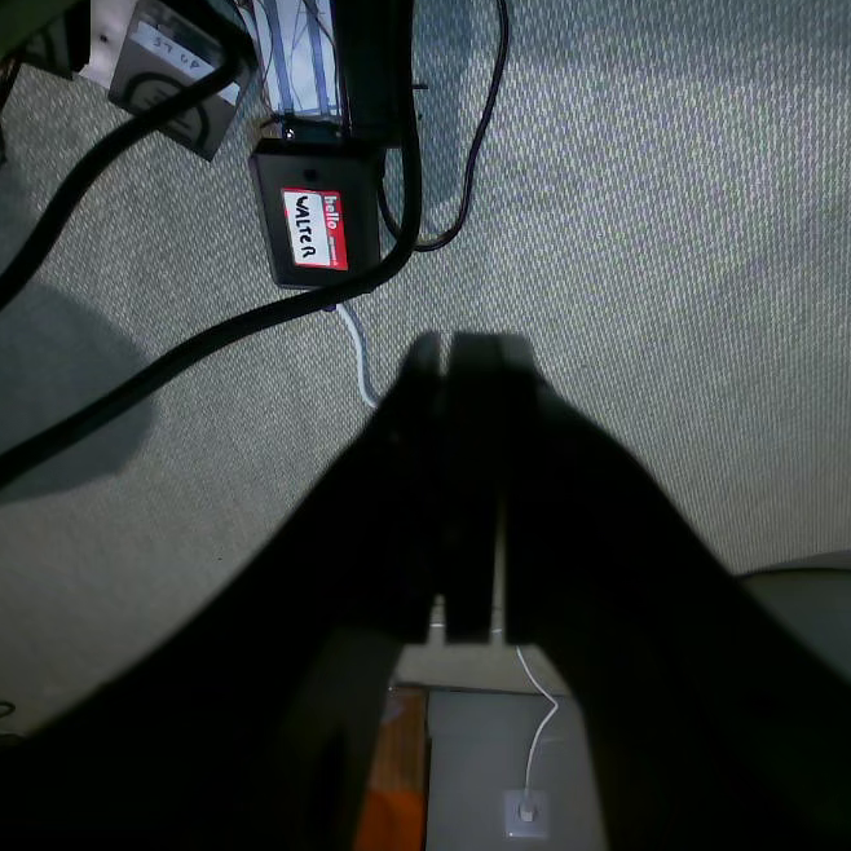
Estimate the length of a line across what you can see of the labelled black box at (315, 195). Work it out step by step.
Real span: about 12.4 cm
Edge pixels: (315, 145), (315, 286)
Apparent span = 286 - 145 = 141 px
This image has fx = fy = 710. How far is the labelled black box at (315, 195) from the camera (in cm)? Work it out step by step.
Depth = focal length * real span / apparent span = 710 * 12.4 / 141 = 62.4 cm
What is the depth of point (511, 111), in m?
0.632
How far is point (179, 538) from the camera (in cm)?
113.2
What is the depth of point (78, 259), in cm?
76.5
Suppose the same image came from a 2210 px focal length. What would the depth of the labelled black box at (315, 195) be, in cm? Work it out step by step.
Depth = focal length * real span / apparent span = 2210 * 12.4 / 141 = 194.4 cm
